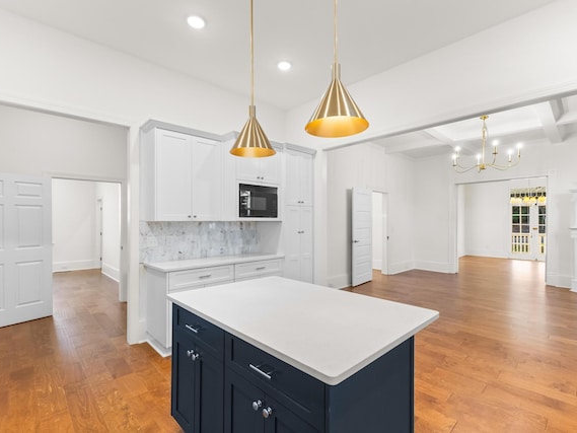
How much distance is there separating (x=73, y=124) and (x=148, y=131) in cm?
222

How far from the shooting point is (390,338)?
1209 millimetres

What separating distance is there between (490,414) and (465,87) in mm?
2726

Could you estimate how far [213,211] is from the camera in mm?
3501

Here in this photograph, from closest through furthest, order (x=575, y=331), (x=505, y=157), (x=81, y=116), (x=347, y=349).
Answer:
1. (x=347, y=349)
2. (x=81, y=116)
3. (x=575, y=331)
4. (x=505, y=157)

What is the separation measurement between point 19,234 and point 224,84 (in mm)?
3299

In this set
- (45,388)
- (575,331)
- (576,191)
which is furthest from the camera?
(576,191)

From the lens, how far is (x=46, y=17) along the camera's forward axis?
2.62 meters

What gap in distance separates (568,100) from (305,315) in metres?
5.46

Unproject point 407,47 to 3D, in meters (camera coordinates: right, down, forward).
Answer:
(1.21, -1.72, 3.02)

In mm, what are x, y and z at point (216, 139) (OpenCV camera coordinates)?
(-839, -901, 3508)

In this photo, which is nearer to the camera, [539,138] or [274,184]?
[274,184]

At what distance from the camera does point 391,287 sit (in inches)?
234

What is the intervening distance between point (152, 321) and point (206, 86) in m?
2.86

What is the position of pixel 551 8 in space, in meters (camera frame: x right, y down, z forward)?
(2.10, -1.66, 2.36)

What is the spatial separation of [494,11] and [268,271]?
11.1 ft

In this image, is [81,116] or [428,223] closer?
[81,116]

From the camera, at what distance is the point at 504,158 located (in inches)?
271

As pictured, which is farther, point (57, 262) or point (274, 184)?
point (57, 262)

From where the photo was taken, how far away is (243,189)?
3.69 metres

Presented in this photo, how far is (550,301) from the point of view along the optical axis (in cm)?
482

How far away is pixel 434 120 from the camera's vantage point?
304cm

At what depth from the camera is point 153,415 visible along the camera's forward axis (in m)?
2.09
